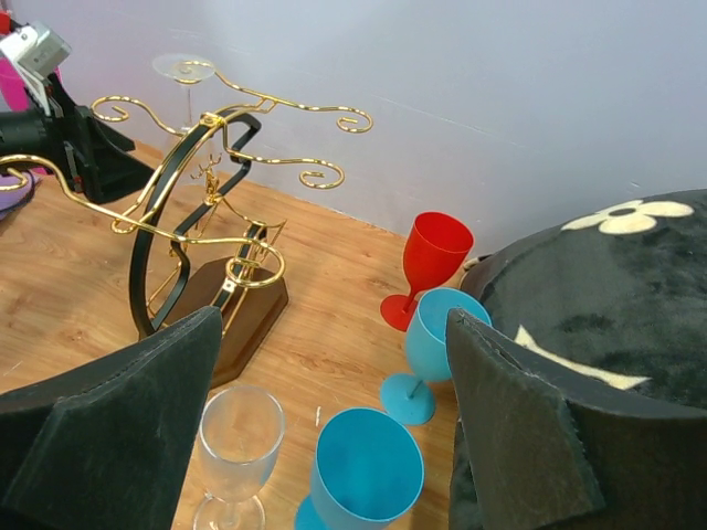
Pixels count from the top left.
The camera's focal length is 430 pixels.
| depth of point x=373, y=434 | 361 millimeters |
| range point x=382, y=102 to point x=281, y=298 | 345 millimeters |
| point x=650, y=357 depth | 320 millimeters |
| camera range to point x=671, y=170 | 616 millimeters |
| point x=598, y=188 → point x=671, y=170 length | 94 millimeters |
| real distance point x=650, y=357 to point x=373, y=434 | 222 millimeters |
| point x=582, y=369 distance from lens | 345 millimeters |
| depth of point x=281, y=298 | 624 millimeters |
